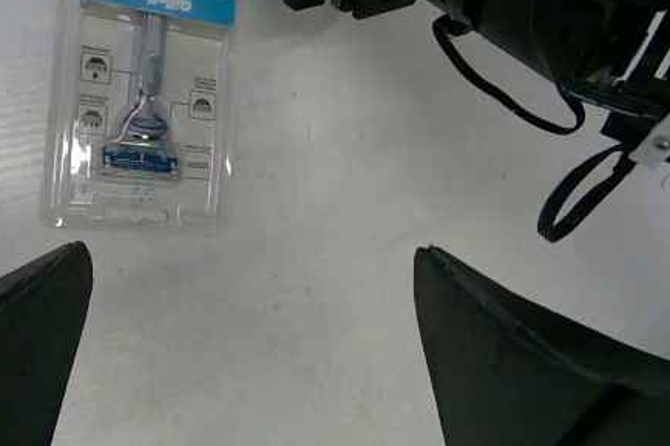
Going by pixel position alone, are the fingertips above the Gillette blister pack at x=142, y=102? No.
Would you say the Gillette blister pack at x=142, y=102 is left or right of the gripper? Left.
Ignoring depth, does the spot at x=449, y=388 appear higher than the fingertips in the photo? No.
